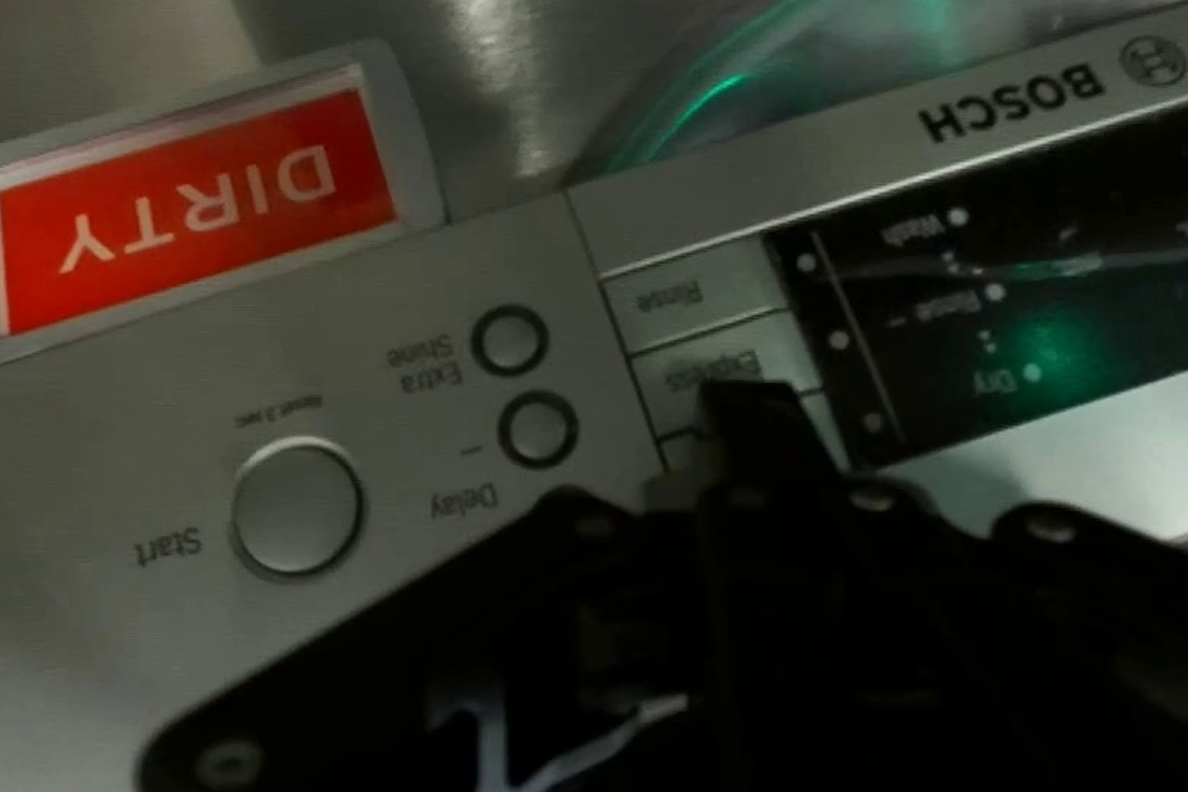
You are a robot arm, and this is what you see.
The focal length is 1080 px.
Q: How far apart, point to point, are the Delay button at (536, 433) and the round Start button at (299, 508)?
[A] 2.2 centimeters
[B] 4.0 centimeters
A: [B]
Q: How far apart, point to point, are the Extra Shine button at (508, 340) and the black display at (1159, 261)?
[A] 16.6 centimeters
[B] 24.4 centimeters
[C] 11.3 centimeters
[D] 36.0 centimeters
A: [C]
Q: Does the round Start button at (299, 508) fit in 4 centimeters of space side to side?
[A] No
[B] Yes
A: [B]
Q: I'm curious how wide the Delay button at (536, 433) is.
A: 1.3 centimeters
